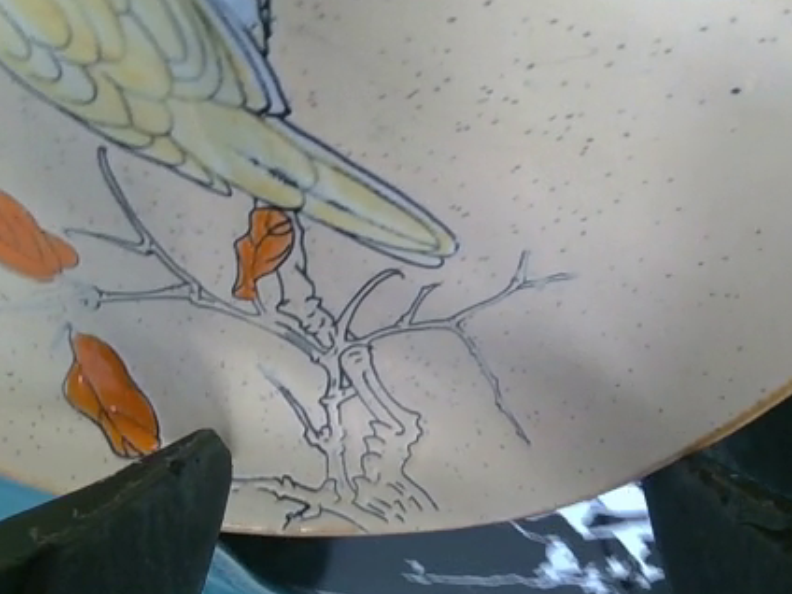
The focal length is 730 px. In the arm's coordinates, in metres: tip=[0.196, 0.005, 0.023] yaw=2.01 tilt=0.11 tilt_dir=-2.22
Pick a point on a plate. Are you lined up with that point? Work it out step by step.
Plate: at (464, 204)
Spot straight below the gripper: (434, 446)
Gap right in the image ≈ 0.004 m
Gap up in the image ≈ 0.060 m
Image right, in the arm's axes = (cos(yaw), sin(yaw)) = (cos(2.01), sin(2.01)) = (-0.425, 0.905)
Image up, in the arm's axes = (-sin(yaw), cos(yaw)) = (-0.905, -0.425)
Move = gap right × image right + gap up × image up = 0.004 × (-0.425, 0.905) + 0.060 × (-0.905, -0.425) = (-0.056, -0.022) m
Target = tip + move = (0.196, 0.005) + (-0.056, -0.022) = (0.140, -0.017) m
Distance to move = √((-0.056)² + (-0.022)²) = 0.060 m
Lined up (within 0.02 m)? 0.060 ≥ 0.02, so no
